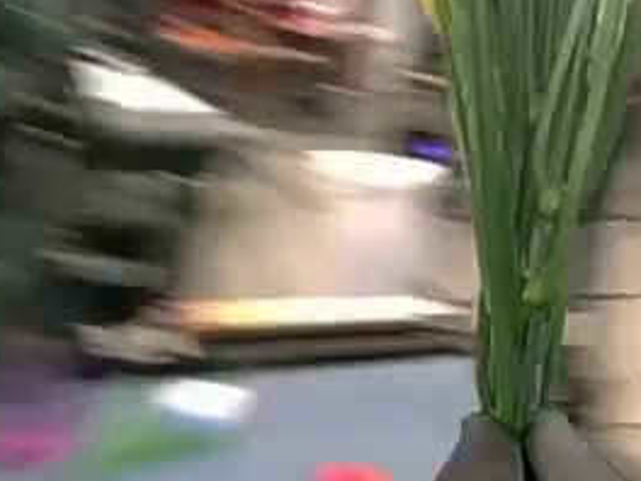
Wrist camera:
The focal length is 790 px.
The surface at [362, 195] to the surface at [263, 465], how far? ~104.6 in
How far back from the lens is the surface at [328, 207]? ~125.3 in
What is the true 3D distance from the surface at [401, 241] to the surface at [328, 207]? ~14.5 in
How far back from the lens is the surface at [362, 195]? ~125.5 in
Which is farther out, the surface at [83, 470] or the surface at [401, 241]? the surface at [401, 241]
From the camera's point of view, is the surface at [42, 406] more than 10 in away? yes
